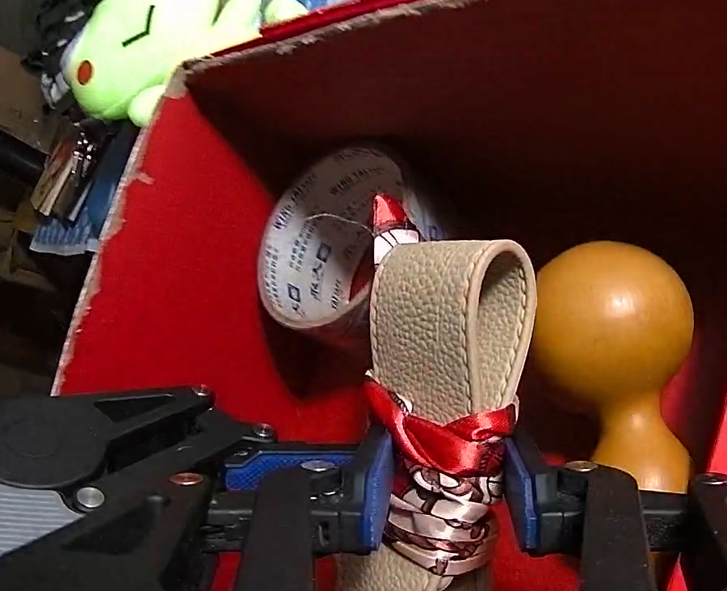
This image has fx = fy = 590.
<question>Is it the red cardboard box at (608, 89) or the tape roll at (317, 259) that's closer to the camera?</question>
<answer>The red cardboard box.</answer>
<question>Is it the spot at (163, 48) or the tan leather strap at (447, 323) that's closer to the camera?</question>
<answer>The tan leather strap at (447, 323).</answer>
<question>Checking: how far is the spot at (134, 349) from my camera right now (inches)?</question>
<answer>About 9.1 inches.</answer>
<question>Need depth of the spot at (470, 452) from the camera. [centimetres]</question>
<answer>Its depth is about 13.0 centimetres.</answer>
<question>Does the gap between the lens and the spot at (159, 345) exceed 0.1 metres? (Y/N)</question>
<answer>Y.</answer>
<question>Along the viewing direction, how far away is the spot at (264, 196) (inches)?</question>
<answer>10.7 inches or so.</answer>
